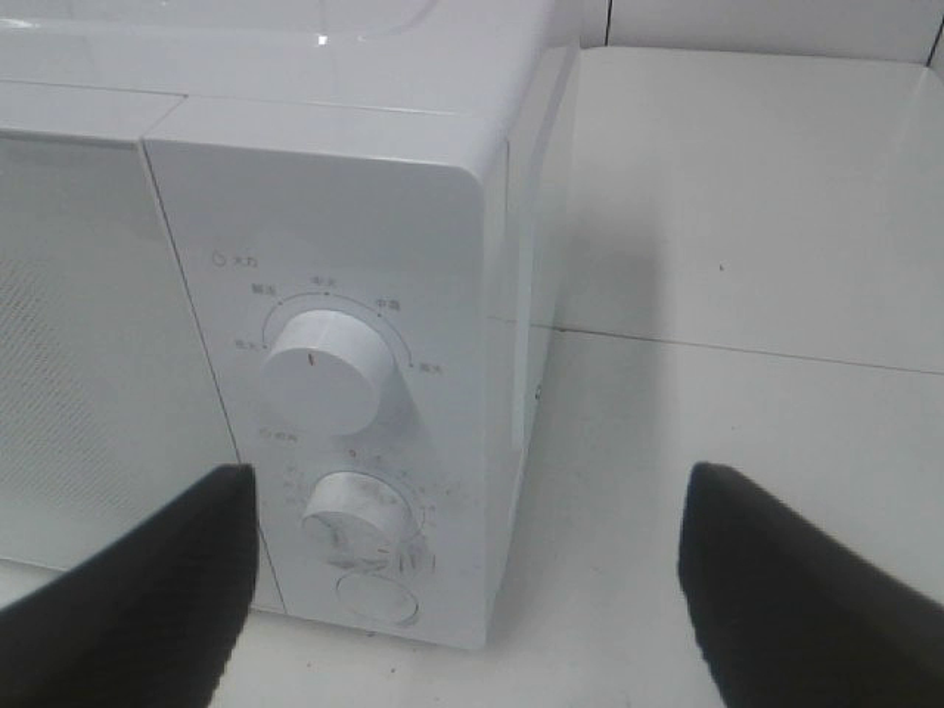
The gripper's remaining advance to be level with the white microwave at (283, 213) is 3.9 in.
